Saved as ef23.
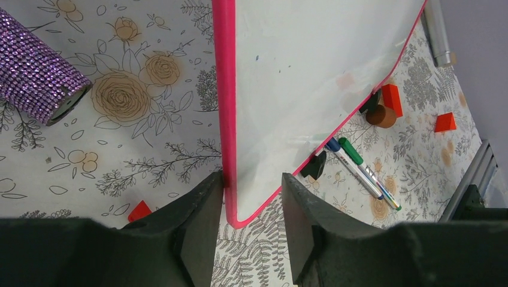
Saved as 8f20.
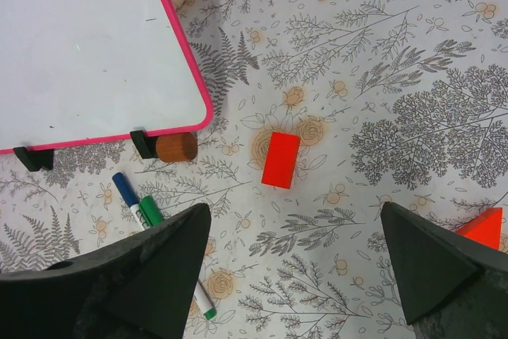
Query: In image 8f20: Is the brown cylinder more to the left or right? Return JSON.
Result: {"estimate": "left"}
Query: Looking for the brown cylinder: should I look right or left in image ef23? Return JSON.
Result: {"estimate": "right"}
